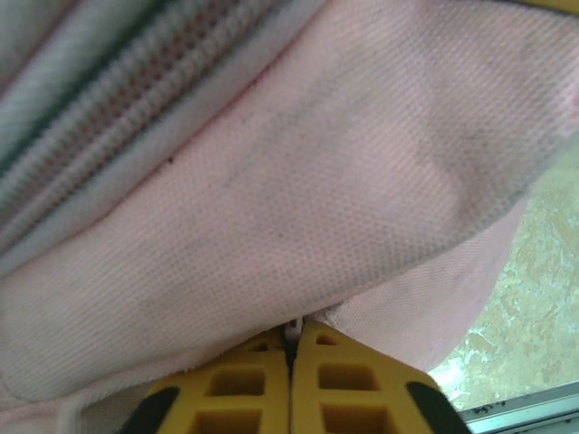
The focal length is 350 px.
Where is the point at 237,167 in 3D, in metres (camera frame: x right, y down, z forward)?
(-0.008, -0.007, 0.056)

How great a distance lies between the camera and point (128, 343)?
0.201 feet

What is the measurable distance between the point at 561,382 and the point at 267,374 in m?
0.254

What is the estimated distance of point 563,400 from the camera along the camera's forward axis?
0.228 metres

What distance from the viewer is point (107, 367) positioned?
0.063m

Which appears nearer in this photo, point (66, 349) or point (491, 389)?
point (66, 349)

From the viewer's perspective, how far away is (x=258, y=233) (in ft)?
0.187

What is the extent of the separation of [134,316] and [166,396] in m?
0.016

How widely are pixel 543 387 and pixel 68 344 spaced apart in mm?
277

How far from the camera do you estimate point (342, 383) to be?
2.89 inches

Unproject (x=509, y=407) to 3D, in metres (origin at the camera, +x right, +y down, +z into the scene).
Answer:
(0.143, 0.123, 0.223)

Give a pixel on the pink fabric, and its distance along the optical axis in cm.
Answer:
(298,207), 5.6 cm

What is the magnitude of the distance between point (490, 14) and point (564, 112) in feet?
0.056

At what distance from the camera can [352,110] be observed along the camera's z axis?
0.054 m

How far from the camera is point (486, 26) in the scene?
0.161 ft

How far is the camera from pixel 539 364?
8.97 inches

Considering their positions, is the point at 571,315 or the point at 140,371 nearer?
the point at 140,371
